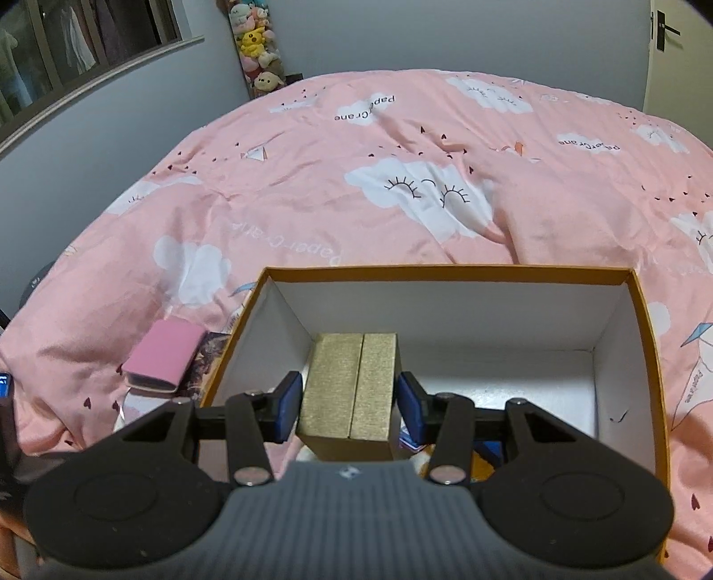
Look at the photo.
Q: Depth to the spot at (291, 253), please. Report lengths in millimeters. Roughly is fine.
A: 428
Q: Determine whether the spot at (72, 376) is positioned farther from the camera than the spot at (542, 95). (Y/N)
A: N.
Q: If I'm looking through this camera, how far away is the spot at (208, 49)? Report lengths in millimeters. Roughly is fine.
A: 1498
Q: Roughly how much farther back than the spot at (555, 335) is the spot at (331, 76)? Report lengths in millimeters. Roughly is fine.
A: 880
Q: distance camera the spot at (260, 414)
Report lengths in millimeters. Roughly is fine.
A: 102
